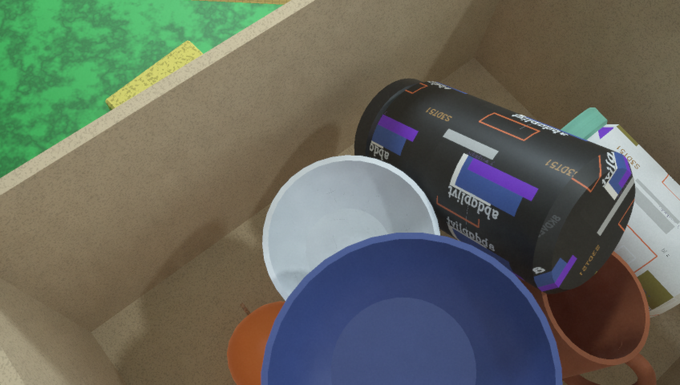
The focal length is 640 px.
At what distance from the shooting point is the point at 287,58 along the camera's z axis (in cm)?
34.2

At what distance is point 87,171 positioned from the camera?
0.974ft

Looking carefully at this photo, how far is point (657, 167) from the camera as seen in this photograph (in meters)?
0.394

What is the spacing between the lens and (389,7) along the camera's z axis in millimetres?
377

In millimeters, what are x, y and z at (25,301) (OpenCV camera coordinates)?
(-164, 57, 333)

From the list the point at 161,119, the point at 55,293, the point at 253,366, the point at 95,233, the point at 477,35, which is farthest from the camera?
the point at 477,35

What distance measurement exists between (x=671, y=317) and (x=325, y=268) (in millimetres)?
334

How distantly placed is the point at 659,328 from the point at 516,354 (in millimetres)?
241

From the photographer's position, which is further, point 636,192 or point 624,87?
point 624,87

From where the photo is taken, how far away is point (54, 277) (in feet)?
1.166

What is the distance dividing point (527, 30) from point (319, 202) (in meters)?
0.239

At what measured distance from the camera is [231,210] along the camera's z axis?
459mm

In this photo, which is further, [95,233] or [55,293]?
[55,293]

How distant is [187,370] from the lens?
453 mm

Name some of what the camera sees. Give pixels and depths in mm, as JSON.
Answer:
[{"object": "jar", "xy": [503, 180], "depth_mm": 309}]

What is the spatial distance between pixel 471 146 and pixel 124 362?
0.954 feet

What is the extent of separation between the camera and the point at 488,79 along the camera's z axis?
561 millimetres

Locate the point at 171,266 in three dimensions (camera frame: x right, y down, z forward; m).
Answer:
(-0.123, 0.054, 0.465)
